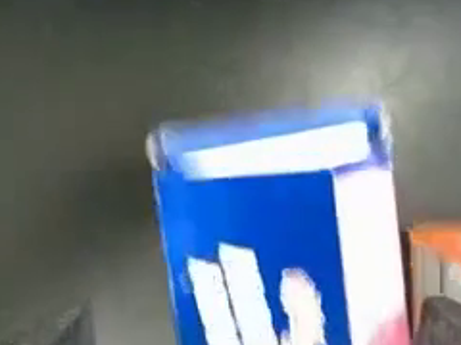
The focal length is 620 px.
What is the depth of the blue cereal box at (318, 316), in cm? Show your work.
True size ≈ 3.6 cm
Edge pixels: (178, 334), (405, 306)
Size in the image = sqrt((405 - 178)^2 + (334 - 306)^2) = 229 px
Distance from the camera = focal length * true size / size in the image = 620 * 3.6 / 229 = 9.7 cm
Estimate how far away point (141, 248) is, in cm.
22.1
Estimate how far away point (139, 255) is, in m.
0.221
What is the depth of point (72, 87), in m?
0.213
